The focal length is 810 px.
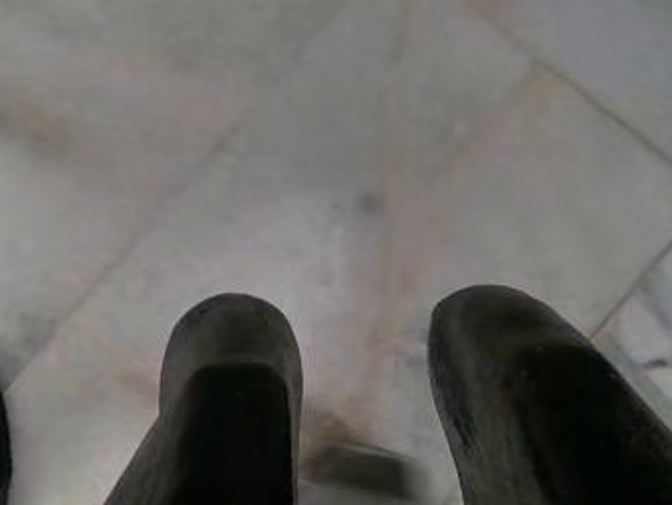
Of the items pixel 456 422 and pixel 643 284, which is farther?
pixel 643 284

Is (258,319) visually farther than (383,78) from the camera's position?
No

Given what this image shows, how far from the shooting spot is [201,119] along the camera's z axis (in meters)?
0.64

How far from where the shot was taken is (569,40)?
66.2cm

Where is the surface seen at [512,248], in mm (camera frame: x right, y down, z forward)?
(138, -2, 651)

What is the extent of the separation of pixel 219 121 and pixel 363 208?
136 millimetres

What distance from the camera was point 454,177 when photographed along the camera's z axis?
2.136 ft

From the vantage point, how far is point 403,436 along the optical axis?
25.08 inches

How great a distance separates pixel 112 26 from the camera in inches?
25.45

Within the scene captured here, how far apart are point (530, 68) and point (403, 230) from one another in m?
0.16

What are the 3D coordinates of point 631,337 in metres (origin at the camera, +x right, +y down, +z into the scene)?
(0.230, 0.068, 0.653)

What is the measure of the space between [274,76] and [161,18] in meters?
0.10

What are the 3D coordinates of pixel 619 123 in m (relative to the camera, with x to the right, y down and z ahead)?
(0.221, -0.100, 0.661)

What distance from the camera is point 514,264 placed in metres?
0.65

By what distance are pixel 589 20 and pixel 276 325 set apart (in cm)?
64.3

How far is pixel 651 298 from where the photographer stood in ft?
2.15

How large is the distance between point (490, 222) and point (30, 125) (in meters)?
0.38

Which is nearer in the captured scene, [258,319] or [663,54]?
[258,319]

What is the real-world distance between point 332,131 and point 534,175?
6.43 inches

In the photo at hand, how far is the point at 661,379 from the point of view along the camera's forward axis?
0.65 m

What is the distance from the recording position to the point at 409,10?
0.66m
